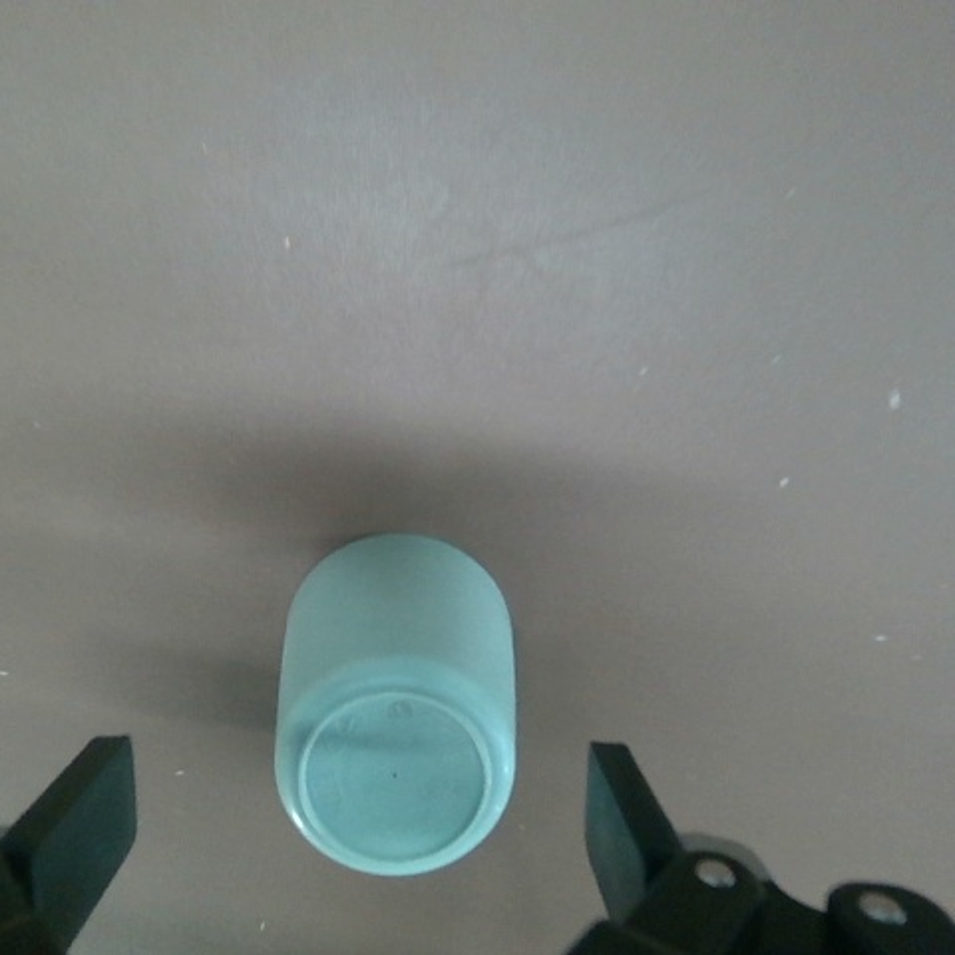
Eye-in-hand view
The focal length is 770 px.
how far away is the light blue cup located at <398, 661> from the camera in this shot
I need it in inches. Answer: The depth of the light blue cup located at <398, 661> is 7.0 inches.
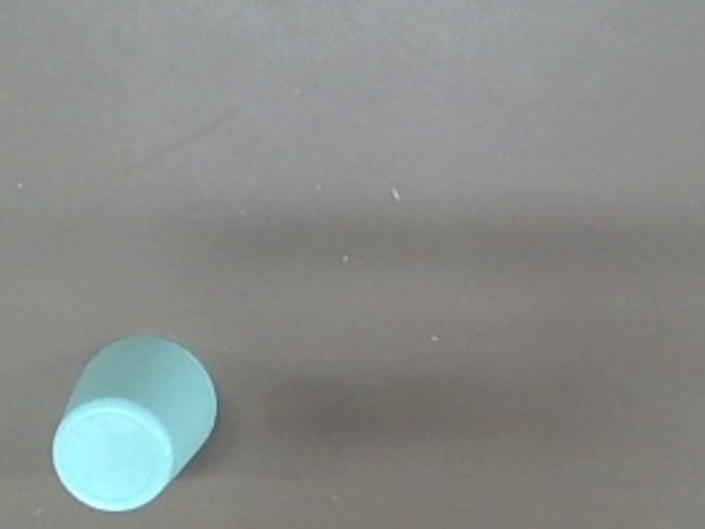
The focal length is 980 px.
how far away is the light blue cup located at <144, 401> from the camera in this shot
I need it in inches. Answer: The depth of the light blue cup located at <144, 401> is 18.2 inches.
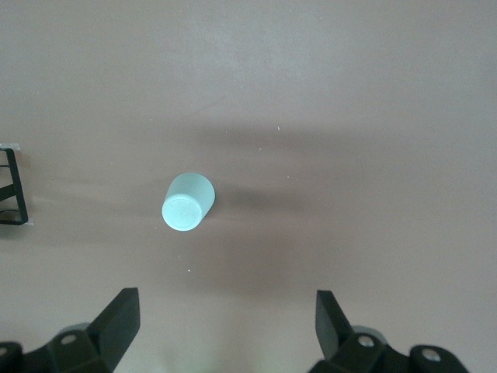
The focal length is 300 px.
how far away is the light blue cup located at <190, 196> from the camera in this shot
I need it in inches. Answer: The depth of the light blue cup located at <190, 196> is 16.4 inches.
